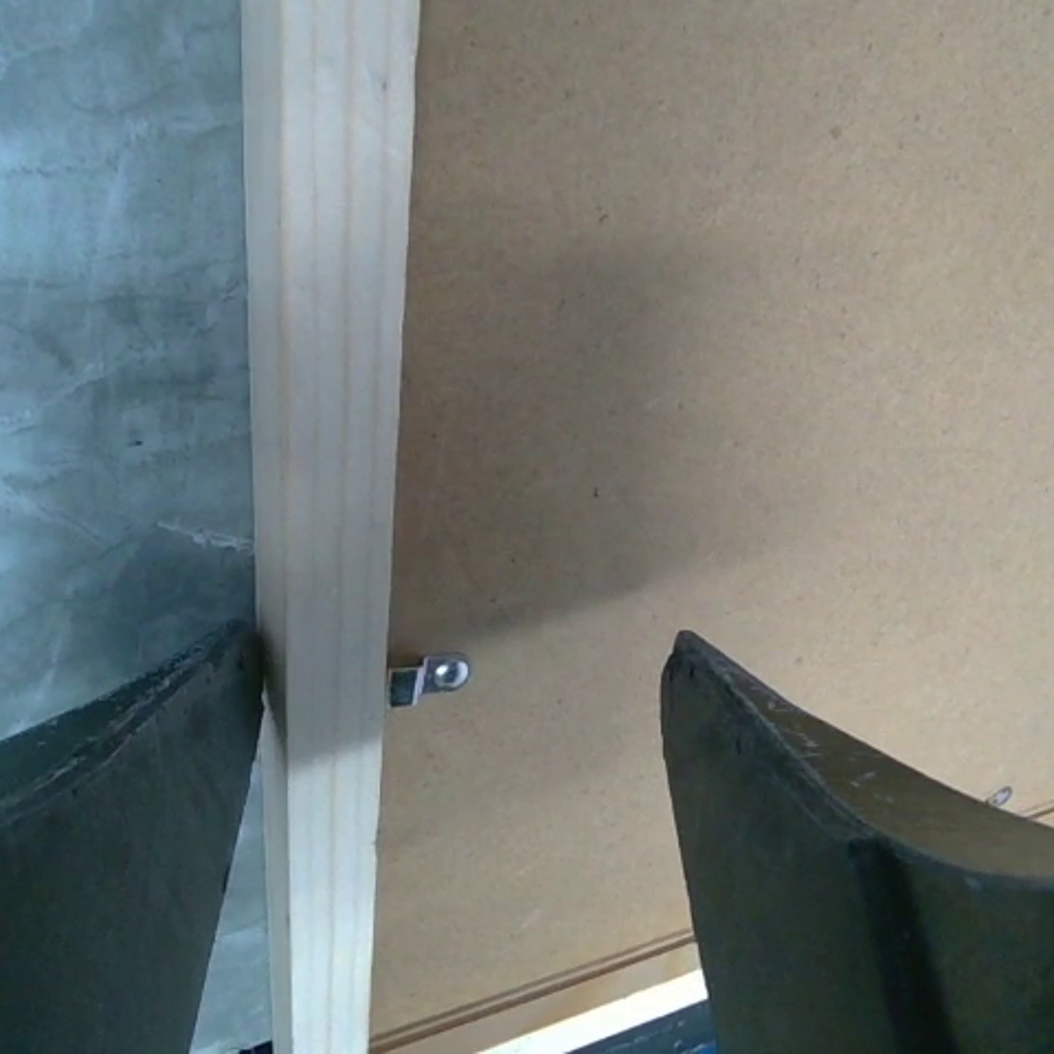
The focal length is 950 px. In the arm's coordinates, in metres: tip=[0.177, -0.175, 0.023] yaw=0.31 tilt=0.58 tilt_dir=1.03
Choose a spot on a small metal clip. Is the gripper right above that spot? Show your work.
Small metal clip: at (429, 677)
Going straight down, the gripper lands at: (435, 609)
Error right in the image ≈ -0.001 m
Error up in the image ≈ -0.014 m
Image right, in the arm's axes = (cos(yaw), sin(yaw)) = (cos(0.31), sin(0.31)) = (0.952, 0.305)
Image up, in the arm's axes = (-sin(yaw), cos(yaw)) = (-0.305, 0.952)
Move = error right × image right + error up × image up = -0.001 × (0.952, 0.305) + (-0.014) × (-0.305, 0.952) = (0.003, -0.014) m
Target = tip + move = (0.177, -0.175) + (0.003, -0.014) = (0.180, -0.189) m
Length of the move = √(0.003² + (-0.014)²) = 0.014 m
Lined up (within 0.02 m)? 0.014 < 0.02, so yes
